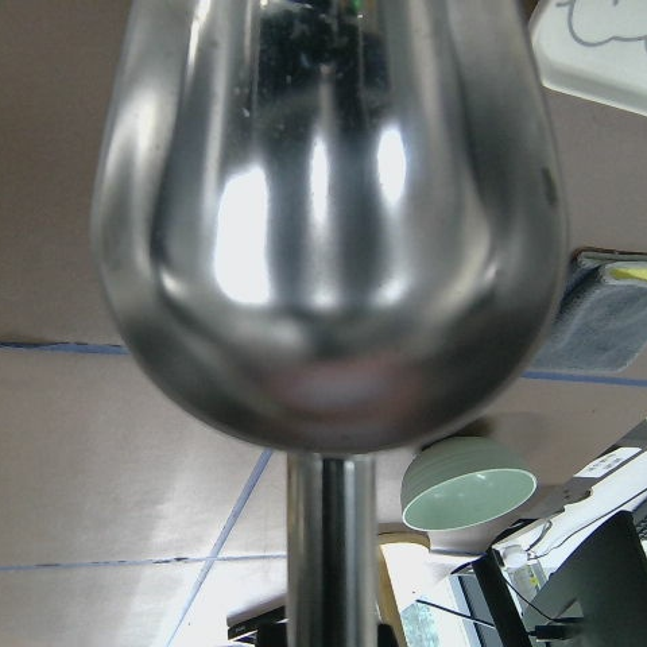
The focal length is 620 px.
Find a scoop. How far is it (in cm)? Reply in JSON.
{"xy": [329, 225], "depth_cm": 8.9}
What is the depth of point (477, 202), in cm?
9.6
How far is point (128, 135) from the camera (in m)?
0.105
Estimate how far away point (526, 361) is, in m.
0.111
